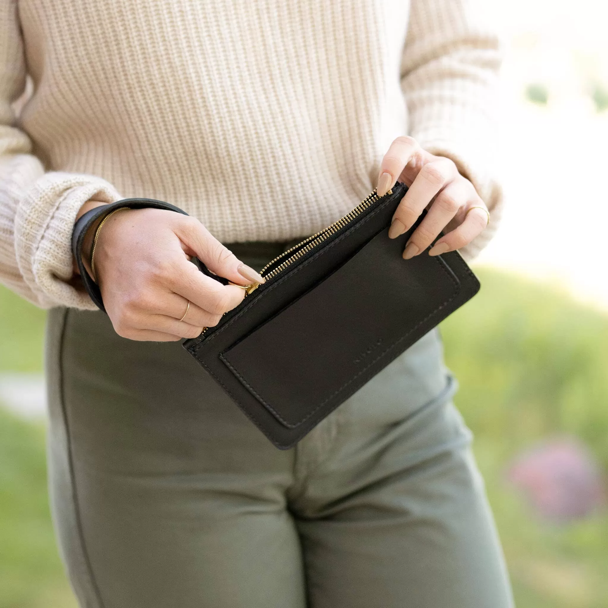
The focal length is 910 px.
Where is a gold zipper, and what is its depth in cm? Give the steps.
Location: (310, 244)
Edges: (199, 335), (390, 190)
Apparent span = √((390 - 199)² + (335 - 190)²) = 240 px
True span ≈ 17.6 cm
Depth = focal length · true span / apparent span = 910 · 17.6 / 240 = 66.7 cm
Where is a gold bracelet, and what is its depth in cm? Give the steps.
Location: (97, 237)
Edges: (93, 280), (114, 209)
Apparent span = √((114 - 93)² + (280 - 209)²) = 74 px
True span ≈ 5.1 cm
Depth = focal length · true span / apparent span = 910 · 5.1 / 74 = 62.7 cm
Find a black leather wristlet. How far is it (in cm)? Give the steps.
Location: (329, 318)
Edges: (227, 394), (456, 253)
Apparent span = √((456 - 227)² + (394 - 253)²) = 269 px
True span ≈ 20.1 cm
Depth = focal length · true span / apparent span = 910 · 20.1 / 269 = 68.0 cm
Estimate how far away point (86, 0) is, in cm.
68.1
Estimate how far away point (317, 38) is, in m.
0.720
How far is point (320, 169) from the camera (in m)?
0.736
